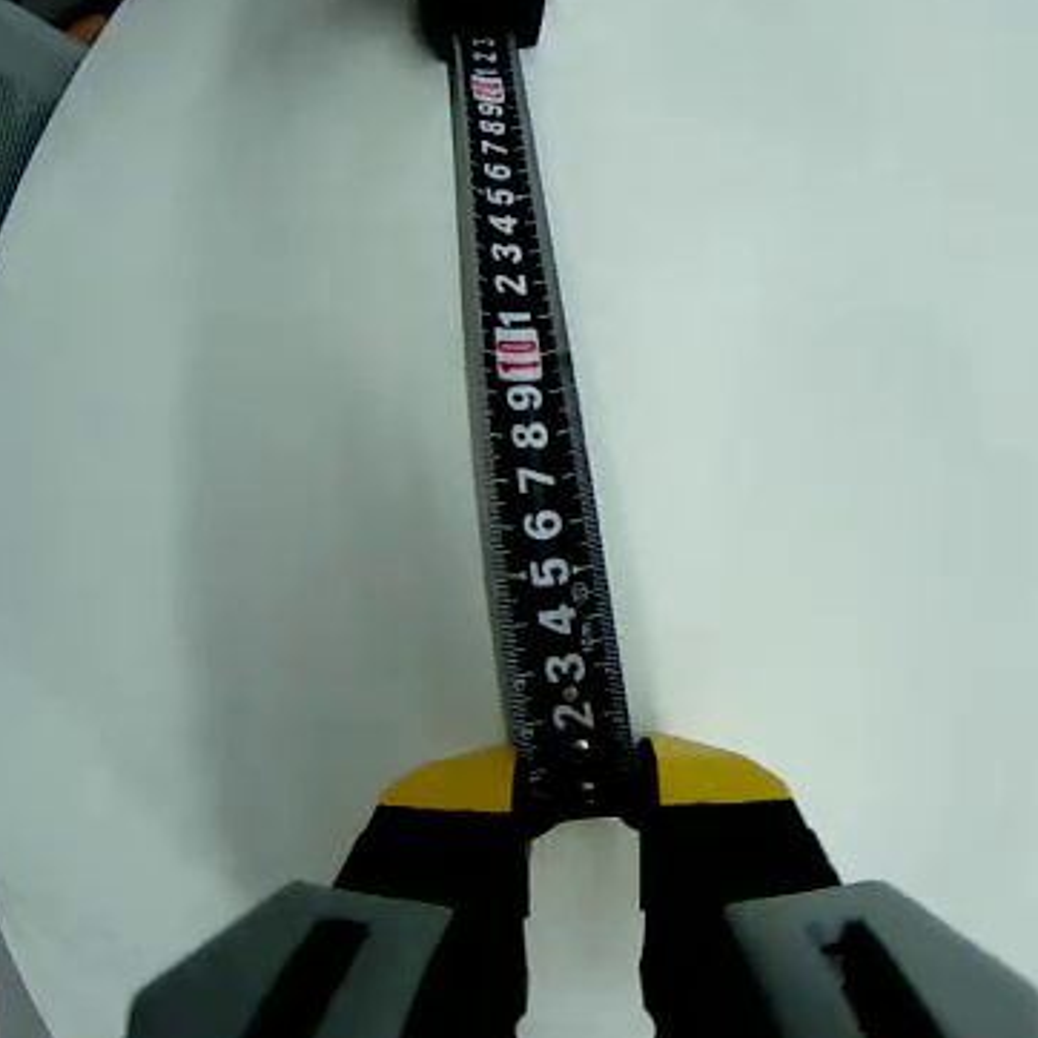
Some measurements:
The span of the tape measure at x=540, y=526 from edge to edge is 24 millimeters.
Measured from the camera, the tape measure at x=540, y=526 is 126 millimeters away.
